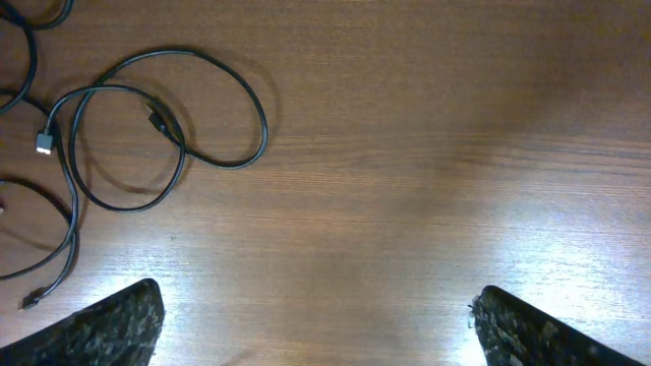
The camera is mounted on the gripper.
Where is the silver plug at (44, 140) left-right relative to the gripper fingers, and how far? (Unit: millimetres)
310 millimetres to the left
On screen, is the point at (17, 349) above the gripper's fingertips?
no
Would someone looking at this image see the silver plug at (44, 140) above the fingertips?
yes
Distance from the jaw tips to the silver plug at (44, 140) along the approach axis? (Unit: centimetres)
27.2 centimetres
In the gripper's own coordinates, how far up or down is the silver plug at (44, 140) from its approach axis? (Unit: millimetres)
44 millimetres down
